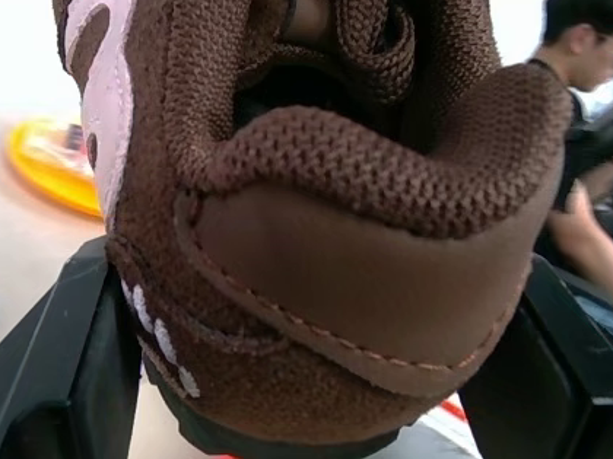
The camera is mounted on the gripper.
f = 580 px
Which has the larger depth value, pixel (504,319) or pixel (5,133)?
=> pixel (5,133)
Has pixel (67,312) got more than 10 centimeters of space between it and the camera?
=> no
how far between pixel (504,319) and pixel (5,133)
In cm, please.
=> 56.2
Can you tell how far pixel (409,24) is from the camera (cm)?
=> 7.6
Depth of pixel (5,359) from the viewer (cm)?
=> 6.4
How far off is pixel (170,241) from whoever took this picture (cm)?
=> 6.3
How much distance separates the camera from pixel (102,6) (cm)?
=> 7.8
